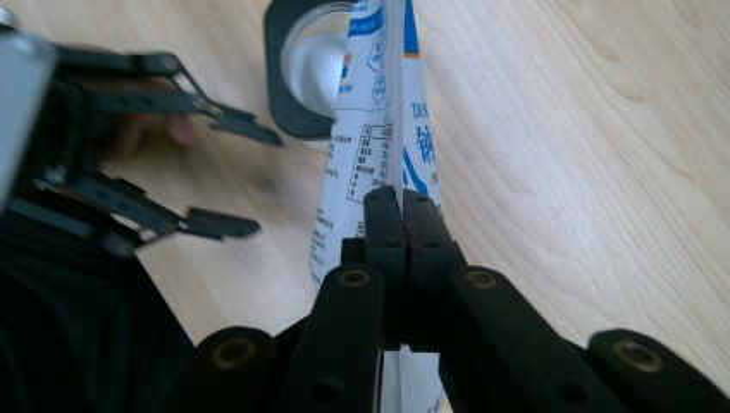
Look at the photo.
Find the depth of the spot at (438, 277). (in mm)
Estimated at 80 millimeters.

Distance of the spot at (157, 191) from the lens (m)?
That's 0.274 meters.

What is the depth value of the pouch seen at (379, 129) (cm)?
I'd say 13.4 centimeters.

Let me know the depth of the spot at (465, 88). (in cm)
Close to 26.1 centimeters.

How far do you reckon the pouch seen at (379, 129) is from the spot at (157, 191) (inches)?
Straight line: 8.3 inches.

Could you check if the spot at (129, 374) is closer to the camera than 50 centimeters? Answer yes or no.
Yes.

